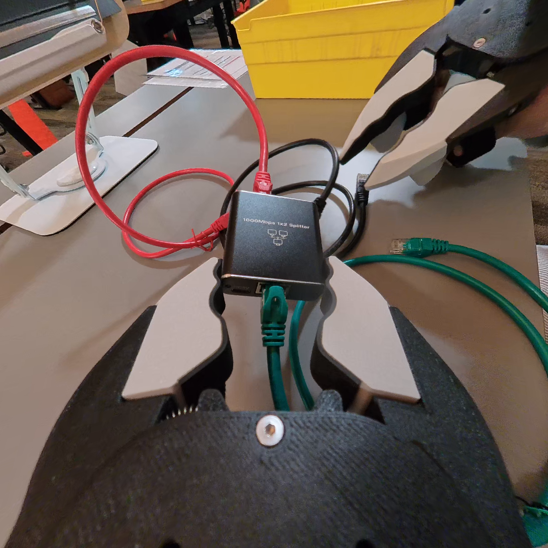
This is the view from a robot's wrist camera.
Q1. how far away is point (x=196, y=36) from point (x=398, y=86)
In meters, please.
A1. 5.229

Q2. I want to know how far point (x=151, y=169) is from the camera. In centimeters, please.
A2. 34.9

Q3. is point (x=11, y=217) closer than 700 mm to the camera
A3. Yep.

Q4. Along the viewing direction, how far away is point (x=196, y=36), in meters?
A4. 3.681

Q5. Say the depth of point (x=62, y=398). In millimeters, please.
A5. 178

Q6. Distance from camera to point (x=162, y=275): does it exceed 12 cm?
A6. Yep.

